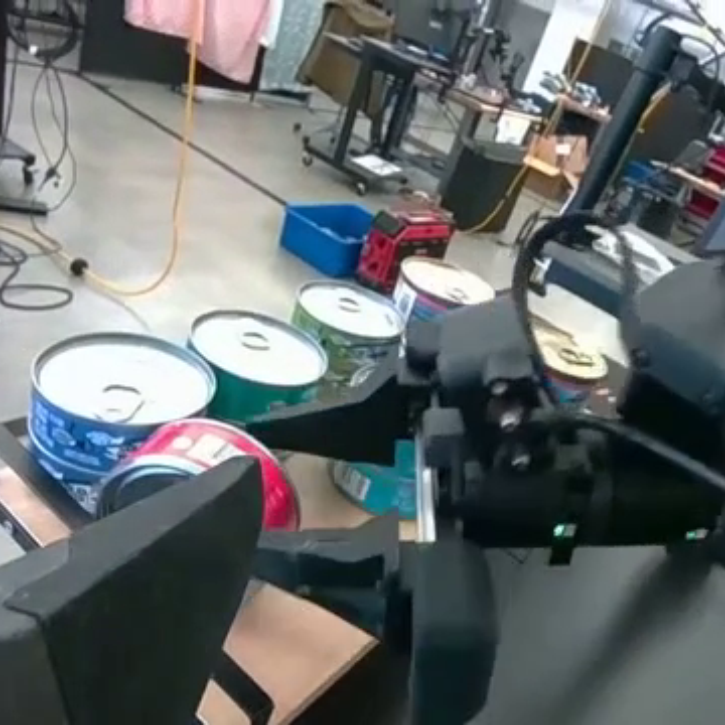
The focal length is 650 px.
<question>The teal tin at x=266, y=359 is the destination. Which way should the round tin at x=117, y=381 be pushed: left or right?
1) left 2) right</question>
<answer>2)</answer>
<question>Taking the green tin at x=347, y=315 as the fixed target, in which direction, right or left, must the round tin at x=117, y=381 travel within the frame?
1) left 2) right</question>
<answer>2)</answer>
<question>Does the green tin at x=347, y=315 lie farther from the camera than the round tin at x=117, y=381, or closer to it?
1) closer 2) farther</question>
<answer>2)</answer>
